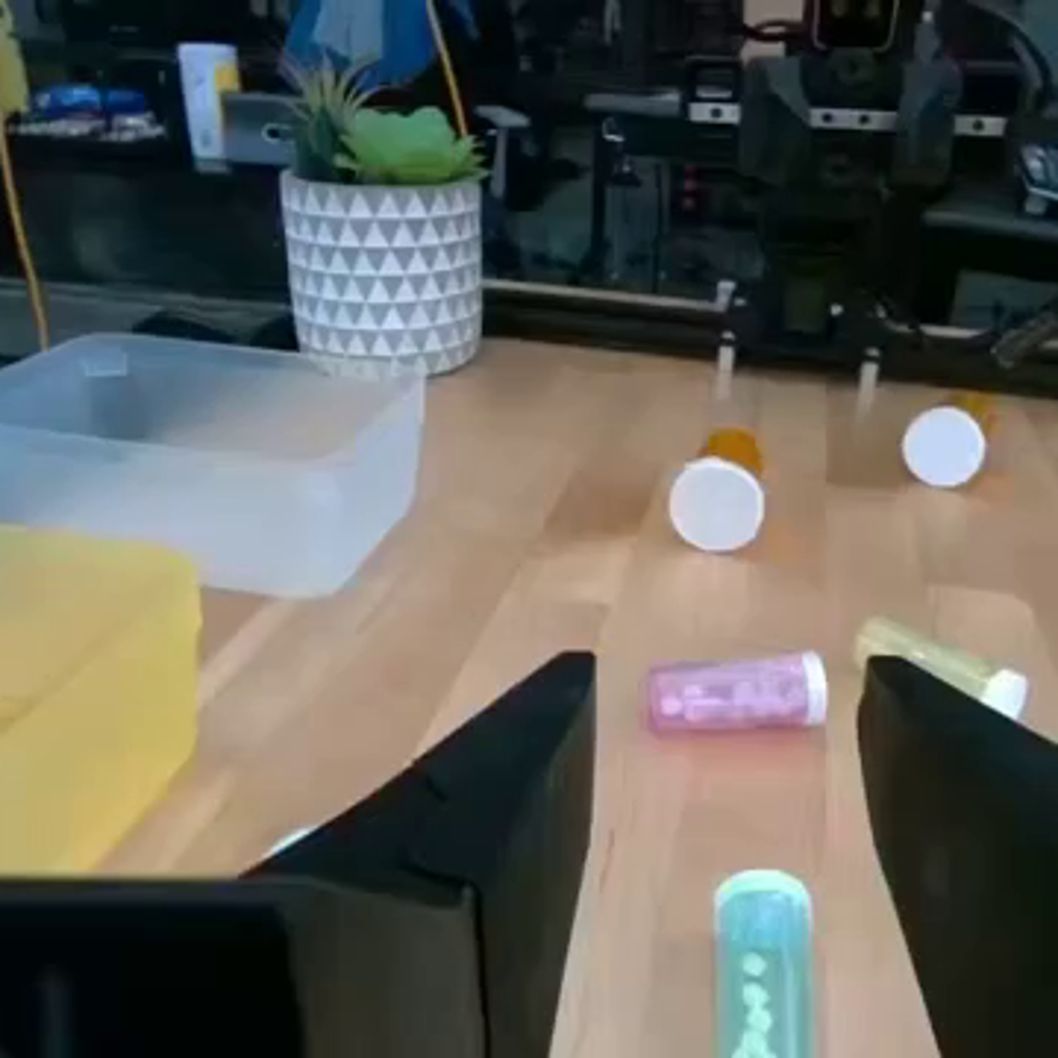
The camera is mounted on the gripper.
what depth is the purple bottle located at (712, 695) at
In centimeters, please.
About 34.1 cm
Does the white cap located at (718, 501) measure wider than 7.6 cm across? (Y/N)
N
How long would a straight line from the white cap located at (718, 501) to the purple bottle located at (712, 695) be? In centimeters, please.
About 13.2 cm
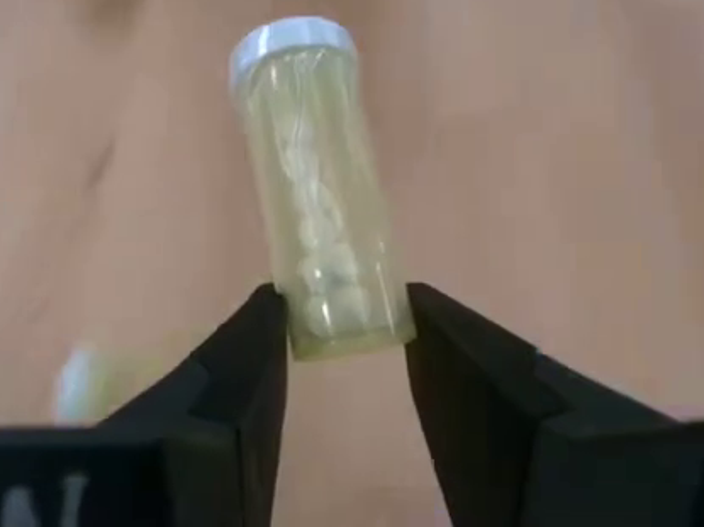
what depth is the white cap located at (296, 33) at
In centimeters, please.
About 10.9 cm
Does the bottle located at (338, 282) measure wider than 1 cm across? (Y/N)
Y
How long would a straight line from the bottle located at (338, 282) to the white cap located at (296, 33) be? In centimeters, please.
About 5.0 cm
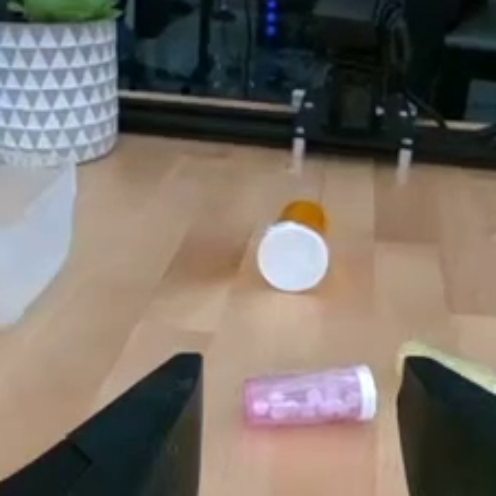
what depth is the purple bottle located at (324, 396) at
In centimeters, please.
About 34.1 cm
How long would a straight line from the white cap located at (293, 254) to the purple bottle located at (324, 396) be? In centimeters, please.
About 13.2 cm
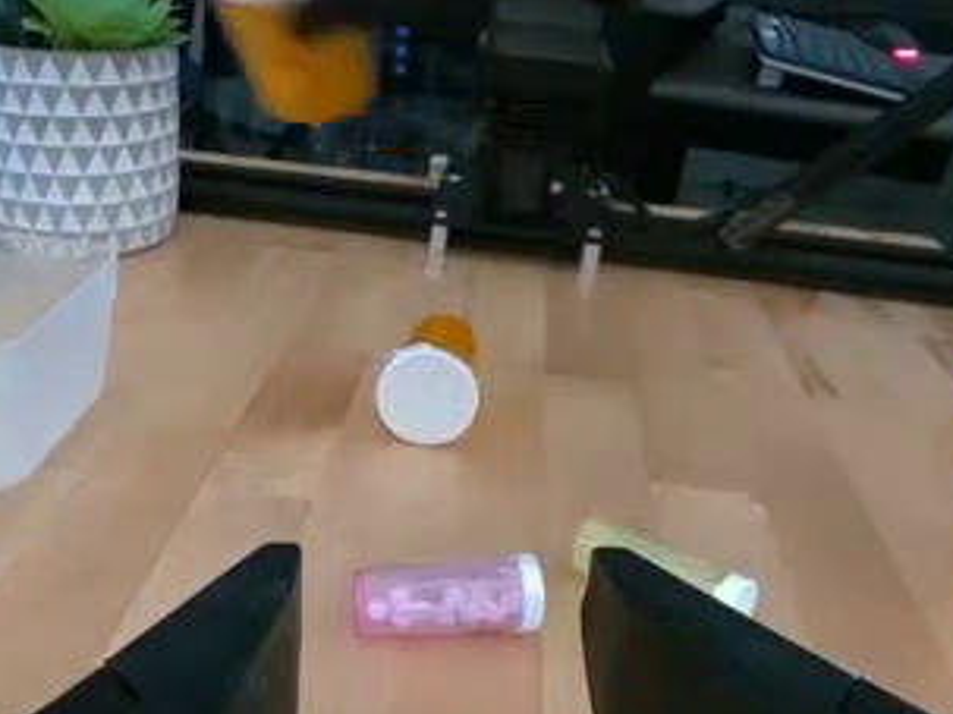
what depth is the bottle located at (460, 599) at
In centimeters, please.
About 34.0 cm
How long would a straight line from the white cap located at (426, 391) to the bottle located at (460, 599) be? In centimeters, please.
About 13.2 cm
